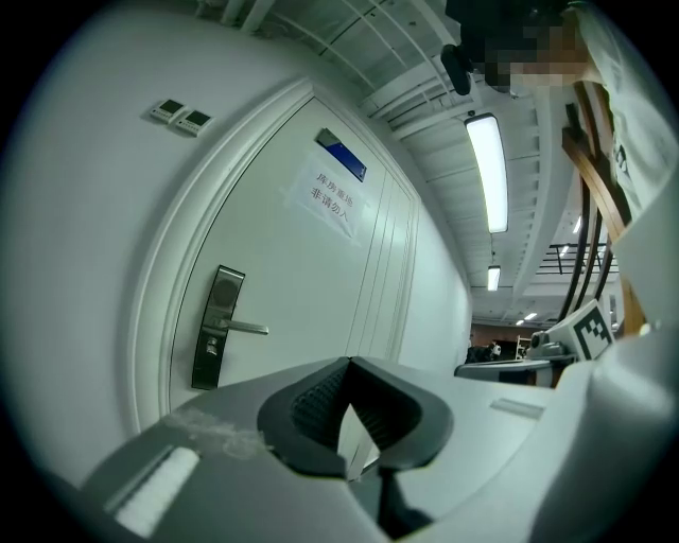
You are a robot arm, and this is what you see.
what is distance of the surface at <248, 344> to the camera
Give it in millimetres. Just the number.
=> 392
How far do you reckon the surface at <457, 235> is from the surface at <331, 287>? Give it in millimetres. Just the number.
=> 2232
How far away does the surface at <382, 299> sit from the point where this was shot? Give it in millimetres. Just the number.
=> 786
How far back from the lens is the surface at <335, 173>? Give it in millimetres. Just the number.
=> 602
